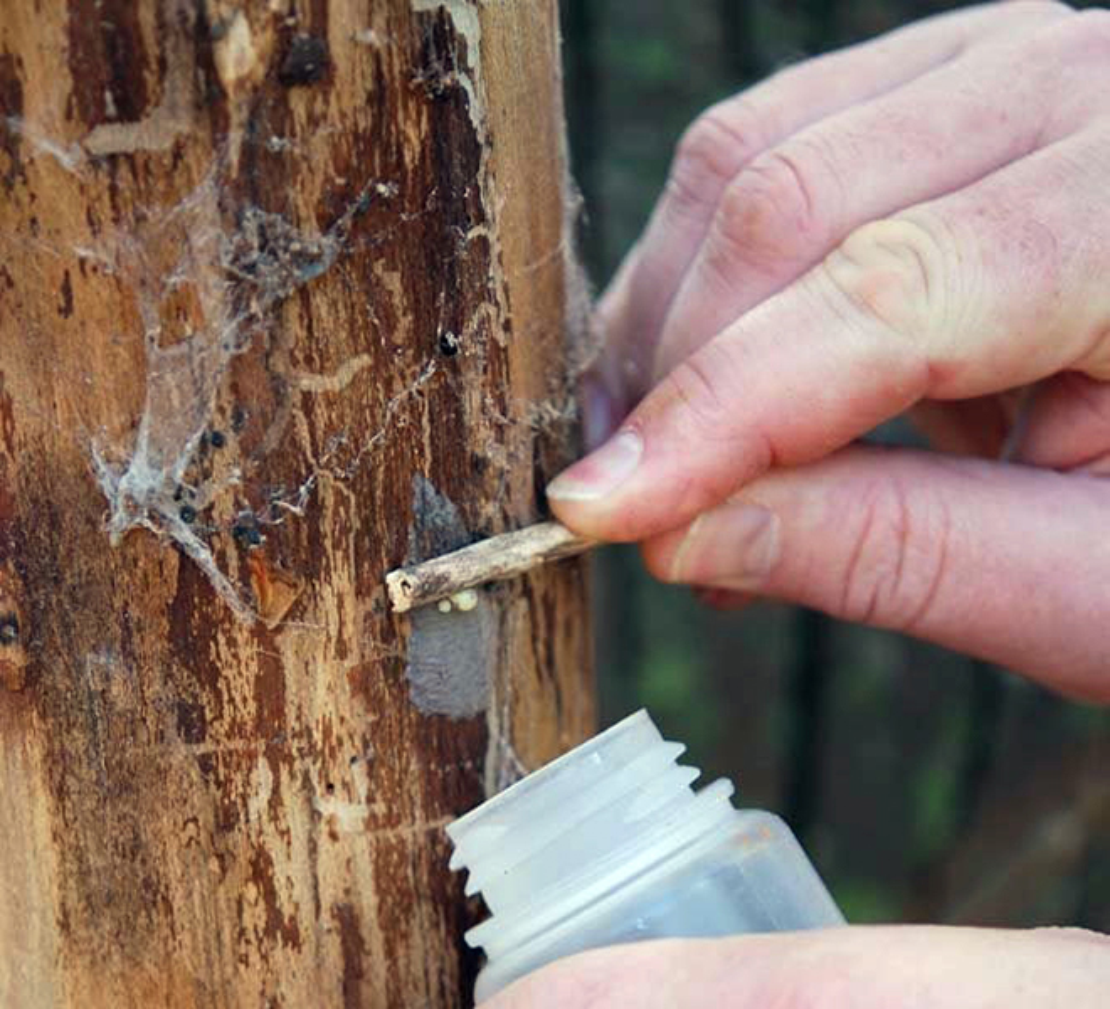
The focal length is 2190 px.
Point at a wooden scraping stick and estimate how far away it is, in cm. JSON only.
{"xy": [481, 564], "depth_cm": 32.5}
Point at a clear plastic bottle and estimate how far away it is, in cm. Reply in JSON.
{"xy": [626, 856], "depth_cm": 31.3}
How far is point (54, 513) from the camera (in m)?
0.302
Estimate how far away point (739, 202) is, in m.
0.381
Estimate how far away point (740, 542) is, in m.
0.385
